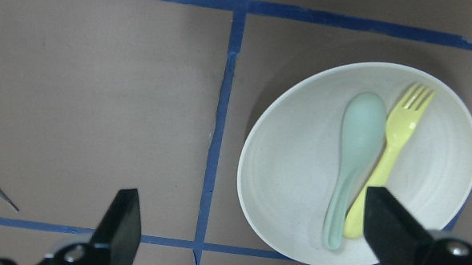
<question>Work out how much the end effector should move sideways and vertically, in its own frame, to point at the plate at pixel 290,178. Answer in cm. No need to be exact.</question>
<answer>right: 4, then down: 7</answer>
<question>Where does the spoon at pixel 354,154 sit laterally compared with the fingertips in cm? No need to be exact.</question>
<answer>right: 10</answer>
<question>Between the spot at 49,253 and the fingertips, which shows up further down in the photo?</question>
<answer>the spot at 49,253</answer>
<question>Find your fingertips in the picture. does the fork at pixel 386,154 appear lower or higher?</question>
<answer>higher</answer>
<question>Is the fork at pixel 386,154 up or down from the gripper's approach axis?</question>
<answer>down</answer>
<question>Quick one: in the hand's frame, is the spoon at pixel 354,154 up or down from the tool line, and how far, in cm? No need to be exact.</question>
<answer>down: 4</answer>
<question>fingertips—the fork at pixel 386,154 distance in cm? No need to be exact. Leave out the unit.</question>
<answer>20</answer>
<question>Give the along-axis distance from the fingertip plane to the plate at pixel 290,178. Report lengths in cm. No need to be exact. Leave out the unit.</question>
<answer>17</answer>
